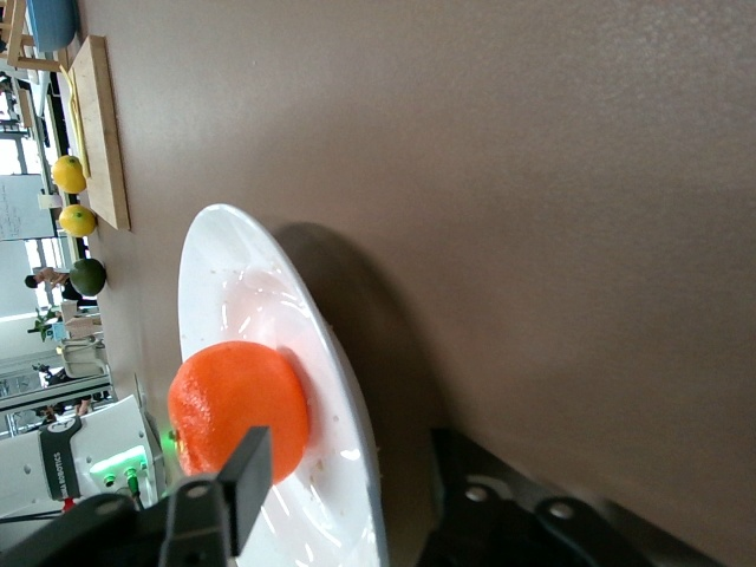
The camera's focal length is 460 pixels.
[INFO] the orange at (234, 386) or the plate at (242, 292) closer to end-of-arm tool: the orange
